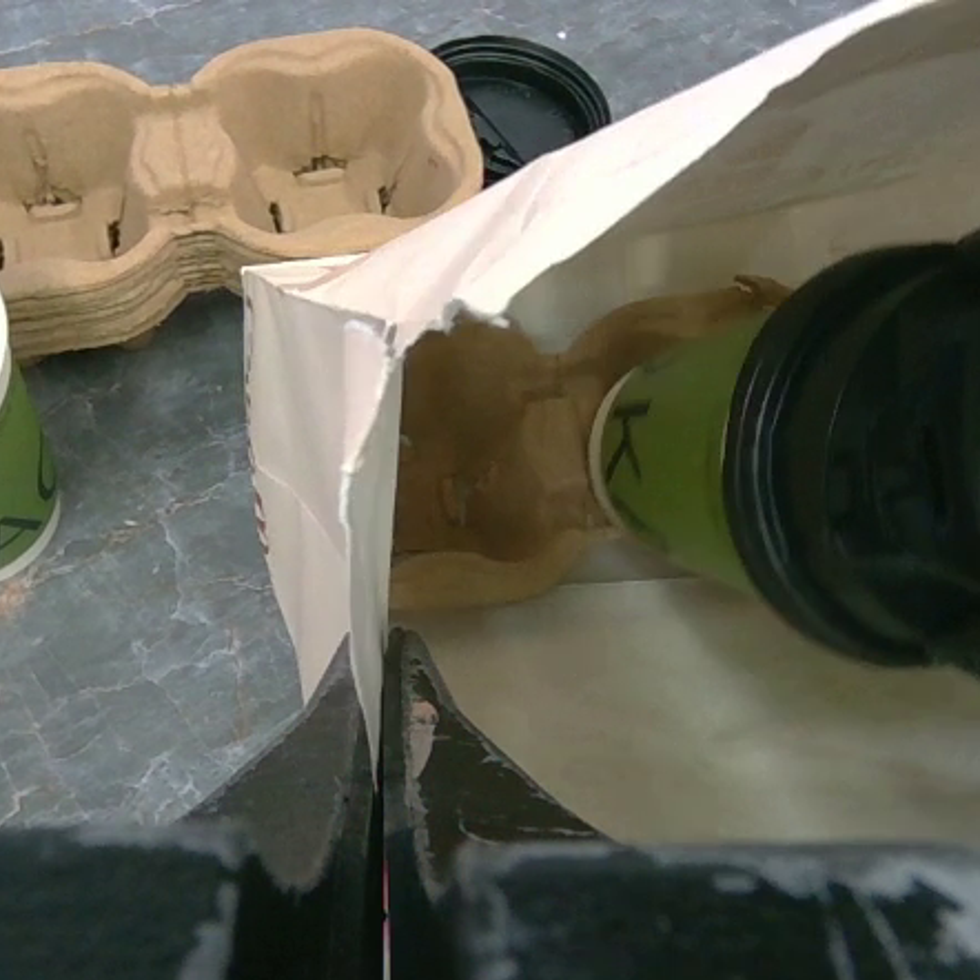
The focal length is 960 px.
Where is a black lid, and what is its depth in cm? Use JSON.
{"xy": [932, 426], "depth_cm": 18.4}
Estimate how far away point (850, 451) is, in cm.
18.3
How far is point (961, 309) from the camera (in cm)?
18.3
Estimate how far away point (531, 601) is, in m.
0.327
